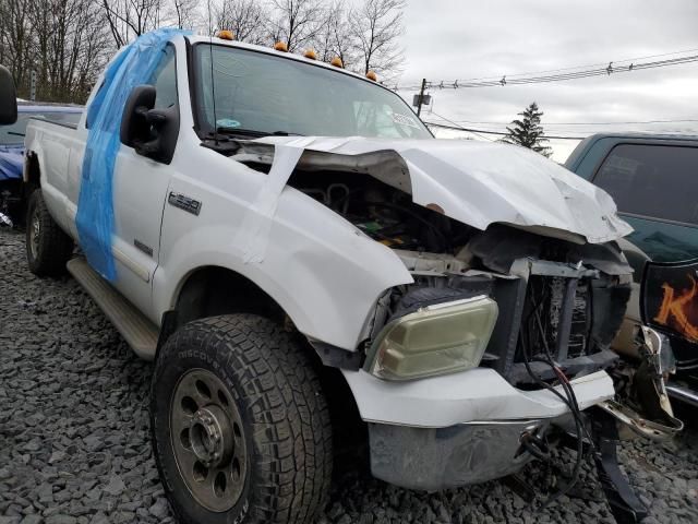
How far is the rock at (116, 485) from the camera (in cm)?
225.8
